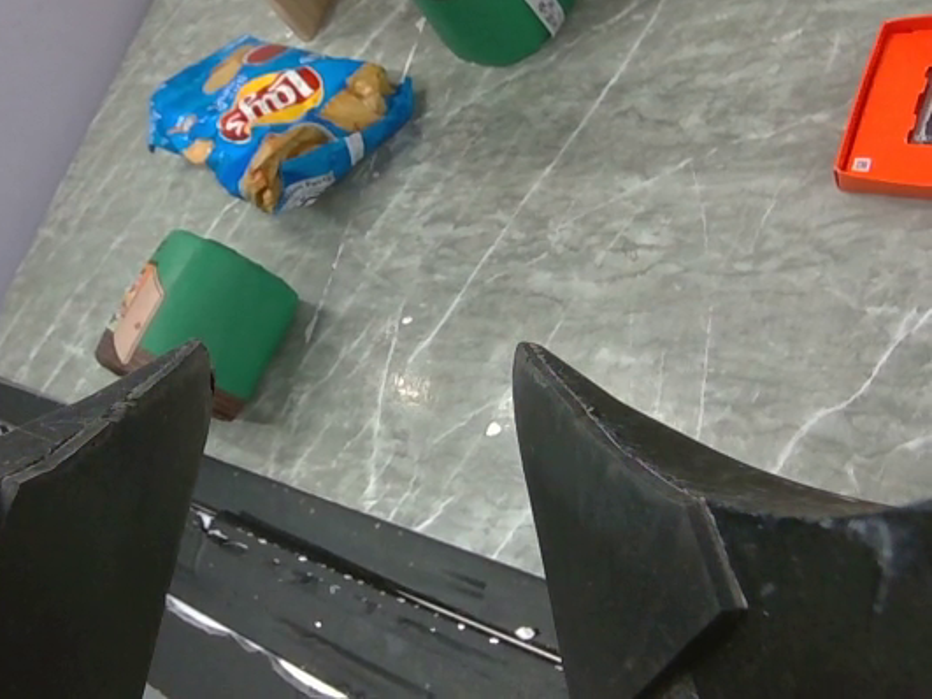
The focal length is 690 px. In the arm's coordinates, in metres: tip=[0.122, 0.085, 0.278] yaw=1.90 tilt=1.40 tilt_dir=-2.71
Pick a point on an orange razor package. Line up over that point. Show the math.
Orange razor package: at (888, 111)
Spot straight below the gripper: (666, 527)
Error right in the picture ≈ 0.155 m
Error up in the picture ≈ 0.196 m
Picture right, in the arm's axes = (cos(yaw), sin(yaw)) = (cos(1.90), sin(1.90)) = (-0.323, 0.946)
Picture up, in the arm's axes = (-sin(yaw), cos(yaw)) = (-0.946, -0.323)
Move = error right × picture right + error up × picture up = 0.155 × (-0.323, 0.946) + 0.196 × (-0.946, -0.323) = (-0.235, 0.083) m
Target = tip + move = (0.122, 0.085) + (-0.235, 0.083) = (-0.113, 0.168) m
Length of the move = √((-0.235)² + 0.083²) = 0.249 m
Lined up to begin with (within 0.02 m)? 0.249 ≥ 0.02, so no
